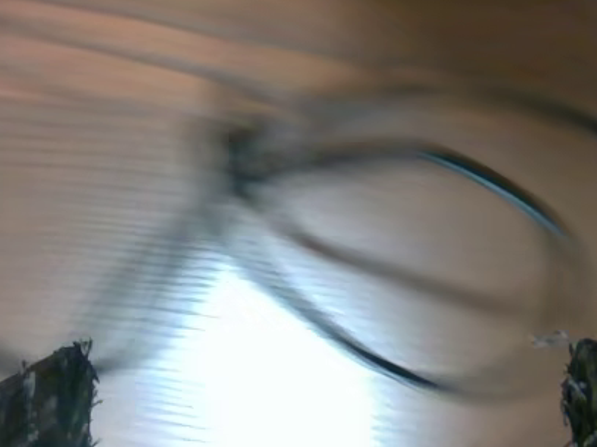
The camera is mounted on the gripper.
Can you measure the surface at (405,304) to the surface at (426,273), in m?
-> 0.015 m.
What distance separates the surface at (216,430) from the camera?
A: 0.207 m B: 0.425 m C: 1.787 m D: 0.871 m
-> A: 0.207 m
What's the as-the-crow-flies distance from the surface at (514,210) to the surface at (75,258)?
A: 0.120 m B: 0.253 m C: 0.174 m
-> C: 0.174 m
